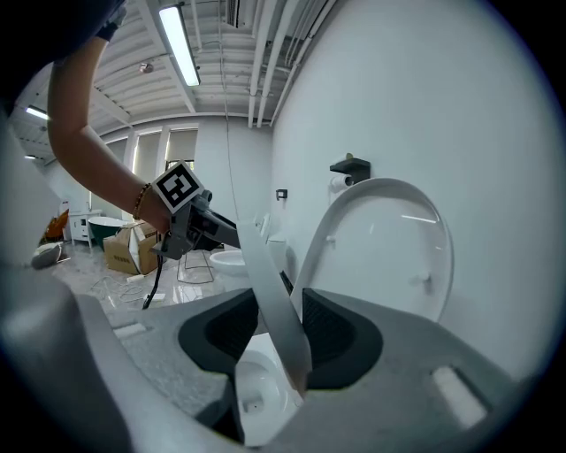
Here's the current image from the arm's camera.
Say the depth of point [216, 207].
2.45 metres
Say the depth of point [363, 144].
0.48 metres
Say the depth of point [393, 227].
0.22 metres
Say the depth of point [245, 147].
2.39 metres
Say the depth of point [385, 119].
0.35 metres
